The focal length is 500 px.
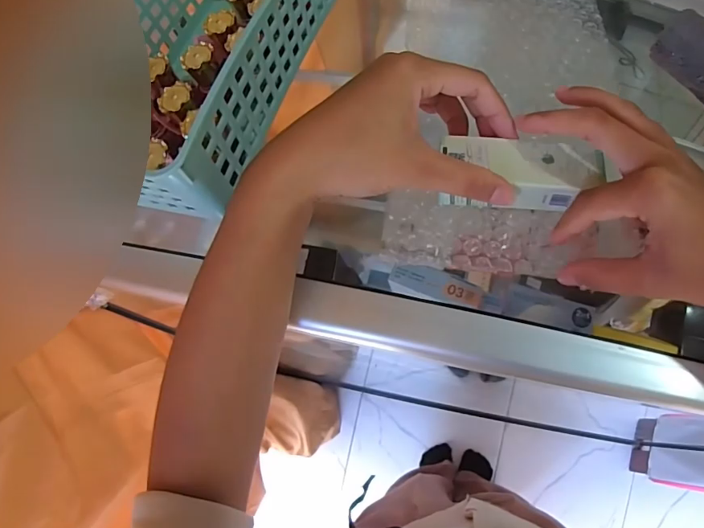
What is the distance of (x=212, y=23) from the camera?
0.29 m

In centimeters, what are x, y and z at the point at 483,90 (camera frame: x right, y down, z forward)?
(6.7, -9.4, 24.6)

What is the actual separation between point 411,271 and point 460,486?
0.98 metres

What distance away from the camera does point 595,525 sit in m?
1.03

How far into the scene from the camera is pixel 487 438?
1170 millimetres

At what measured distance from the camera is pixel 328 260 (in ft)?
1.27

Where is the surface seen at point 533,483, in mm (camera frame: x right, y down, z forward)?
(458, 557, 1107)

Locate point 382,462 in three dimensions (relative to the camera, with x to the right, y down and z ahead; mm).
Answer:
(70, 503, 1182)

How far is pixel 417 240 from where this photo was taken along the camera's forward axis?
27.9 cm

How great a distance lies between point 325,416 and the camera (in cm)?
116.2

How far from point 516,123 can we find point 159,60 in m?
0.23

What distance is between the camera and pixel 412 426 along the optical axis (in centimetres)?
122.4

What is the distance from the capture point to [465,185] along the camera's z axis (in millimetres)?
239

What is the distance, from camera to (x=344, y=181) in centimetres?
23.5
